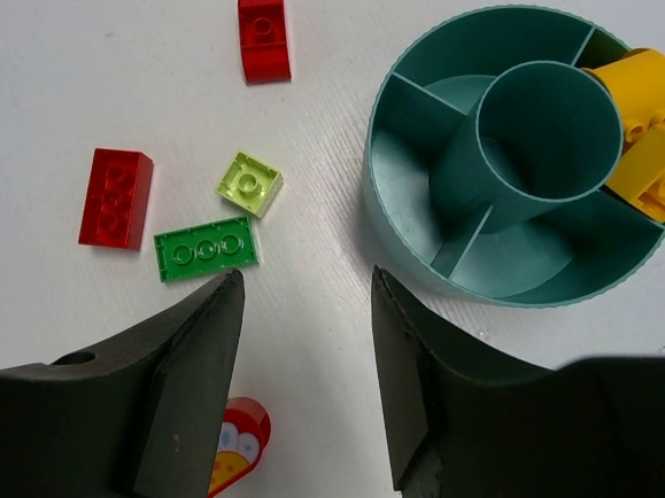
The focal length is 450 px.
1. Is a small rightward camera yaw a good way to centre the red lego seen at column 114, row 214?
no
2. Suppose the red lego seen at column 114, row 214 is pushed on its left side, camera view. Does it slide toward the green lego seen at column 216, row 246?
yes
